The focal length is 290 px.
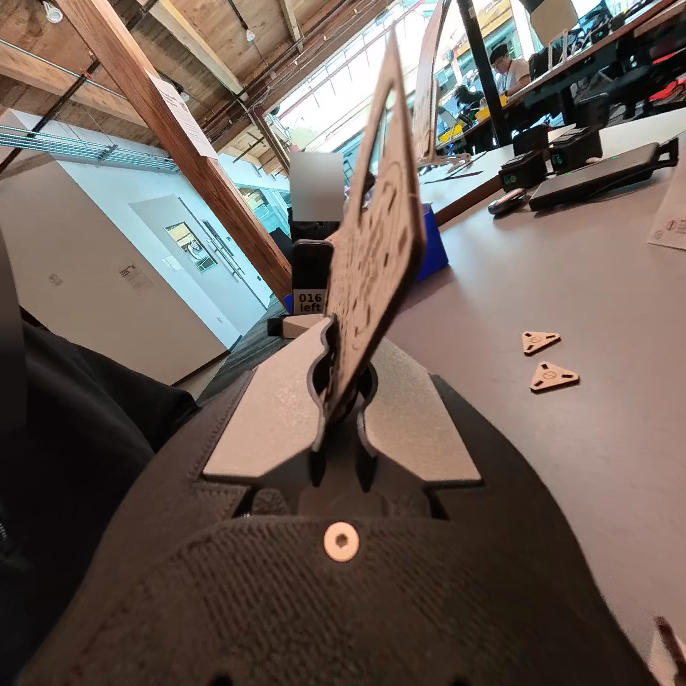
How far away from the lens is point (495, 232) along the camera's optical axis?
1.573 feet

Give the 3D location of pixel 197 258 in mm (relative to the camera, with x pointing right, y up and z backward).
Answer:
(-2291, 1326, -4517)

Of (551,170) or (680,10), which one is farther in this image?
(680,10)

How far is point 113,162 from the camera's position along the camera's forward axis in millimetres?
3928

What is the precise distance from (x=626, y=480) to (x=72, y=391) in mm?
431

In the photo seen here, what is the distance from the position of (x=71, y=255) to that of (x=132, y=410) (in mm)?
4498

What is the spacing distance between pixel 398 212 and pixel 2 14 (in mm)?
4284

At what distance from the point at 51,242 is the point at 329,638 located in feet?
16.38

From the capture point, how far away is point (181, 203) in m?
4.77

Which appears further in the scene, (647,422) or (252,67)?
(252,67)

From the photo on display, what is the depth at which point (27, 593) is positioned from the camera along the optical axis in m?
0.19

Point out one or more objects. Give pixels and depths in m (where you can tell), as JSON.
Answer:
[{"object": "sheet", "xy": [374, 259], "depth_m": 0.089}, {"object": "grey table", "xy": [556, 289], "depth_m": 0.283}, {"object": "blue bin", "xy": [432, 241]}]

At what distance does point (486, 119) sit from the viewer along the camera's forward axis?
3.23 m

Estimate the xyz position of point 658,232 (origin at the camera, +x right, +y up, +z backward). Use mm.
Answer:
(279, 97, -254)

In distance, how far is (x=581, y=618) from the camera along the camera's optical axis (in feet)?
0.14

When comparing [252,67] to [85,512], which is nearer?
[85,512]

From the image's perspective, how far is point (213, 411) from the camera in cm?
8.0

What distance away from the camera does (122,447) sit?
0.925ft
